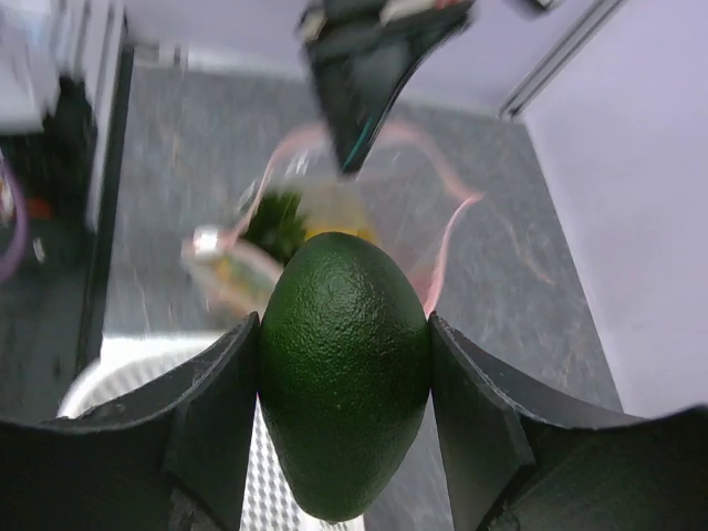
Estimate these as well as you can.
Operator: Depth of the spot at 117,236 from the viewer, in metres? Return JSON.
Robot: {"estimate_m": 0.504}
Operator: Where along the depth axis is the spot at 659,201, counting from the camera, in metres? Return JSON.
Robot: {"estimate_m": 0.627}
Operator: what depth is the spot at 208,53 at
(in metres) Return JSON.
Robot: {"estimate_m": 0.683}
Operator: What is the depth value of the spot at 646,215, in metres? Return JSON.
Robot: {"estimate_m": 0.645}
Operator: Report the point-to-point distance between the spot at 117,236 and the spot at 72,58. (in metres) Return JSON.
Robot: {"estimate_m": 0.278}
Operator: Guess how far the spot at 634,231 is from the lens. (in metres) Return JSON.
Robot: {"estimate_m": 0.660}
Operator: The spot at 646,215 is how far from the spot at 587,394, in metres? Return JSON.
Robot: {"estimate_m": 0.283}
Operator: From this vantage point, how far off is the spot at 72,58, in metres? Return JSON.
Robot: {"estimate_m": 0.579}
